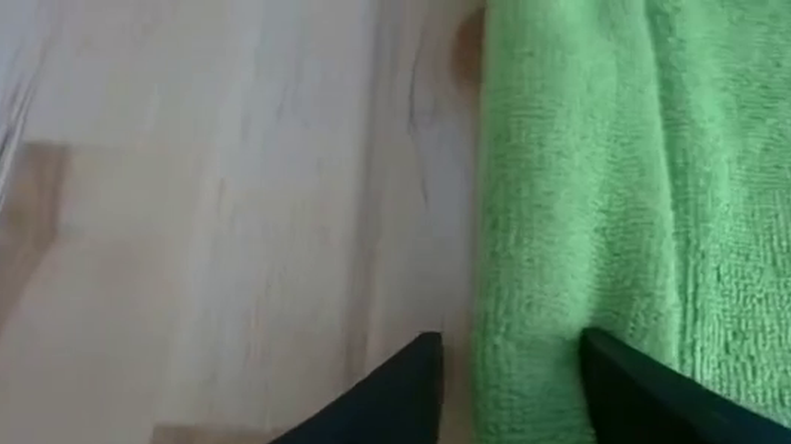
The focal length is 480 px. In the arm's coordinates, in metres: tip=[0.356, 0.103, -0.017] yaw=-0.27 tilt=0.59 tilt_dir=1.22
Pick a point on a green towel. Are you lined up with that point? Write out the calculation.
Green towel: at (708, 183)
Going straight down, the gripper lands at: (512, 351)
Gap right in the image: about 0.043 m
Gap up in the image: about 0.038 m
Image right, in the arm's axes = (cos(yaw), sin(yaw)) = (cos(-0.27), sin(-0.27)) = (0.964, -0.267)
Image up, in the arm's axes = (-sin(yaw), cos(yaw)) = (0.267, 0.964)
Move = gap right * image right + gap up * image up = 0.043 * (0.964, -0.267) + 0.038 * (0.267, 0.964) = (0.052, 0.025) m
New position = tip + move = (0.356, 0.103) + (0.052, 0.025) = (0.408, 0.128) m
Distance to move = sqrt(0.052^2 + 0.025^2) = 0.058 m
Lined up (within 0.02 m)? 0.058 >= 0.02, so no
